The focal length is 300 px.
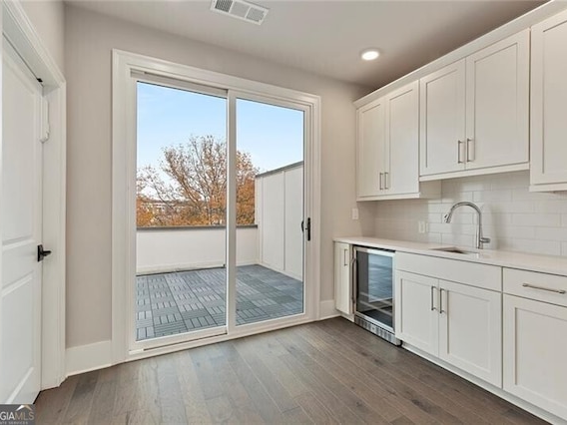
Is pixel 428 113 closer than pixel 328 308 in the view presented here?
Yes

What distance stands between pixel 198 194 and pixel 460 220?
2474 millimetres

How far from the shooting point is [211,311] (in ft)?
10.9

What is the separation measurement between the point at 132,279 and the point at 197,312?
1.01 meters

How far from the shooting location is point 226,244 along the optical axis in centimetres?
290

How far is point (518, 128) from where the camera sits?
197 cm

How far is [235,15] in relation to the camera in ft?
7.65

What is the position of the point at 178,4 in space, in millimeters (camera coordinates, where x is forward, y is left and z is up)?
(2237, 763, 1514)

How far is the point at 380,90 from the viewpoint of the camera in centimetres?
309

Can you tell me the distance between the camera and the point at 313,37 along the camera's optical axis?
2614 mm

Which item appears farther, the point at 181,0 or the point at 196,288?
the point at 196,288

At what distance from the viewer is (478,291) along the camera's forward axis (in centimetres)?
197

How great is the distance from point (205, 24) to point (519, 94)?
236 cm

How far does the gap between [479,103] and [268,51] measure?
6.13 ft

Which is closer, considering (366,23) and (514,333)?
(514,333)

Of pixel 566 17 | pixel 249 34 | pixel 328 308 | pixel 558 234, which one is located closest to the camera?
pixel 566 17

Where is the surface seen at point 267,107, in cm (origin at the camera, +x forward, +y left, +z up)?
(316, 17, 109)

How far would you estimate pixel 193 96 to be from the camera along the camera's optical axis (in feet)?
9.45

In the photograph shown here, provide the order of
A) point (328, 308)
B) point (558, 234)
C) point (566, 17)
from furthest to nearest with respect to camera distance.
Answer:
1. point (328, 308)
2. point (558, 234)
3. point (566, 17)

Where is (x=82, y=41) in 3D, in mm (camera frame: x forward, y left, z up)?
(2303, 1488, 1269)

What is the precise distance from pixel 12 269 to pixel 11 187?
1.40ft

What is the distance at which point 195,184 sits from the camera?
3.02 meters

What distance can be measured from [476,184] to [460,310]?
44.3 inches
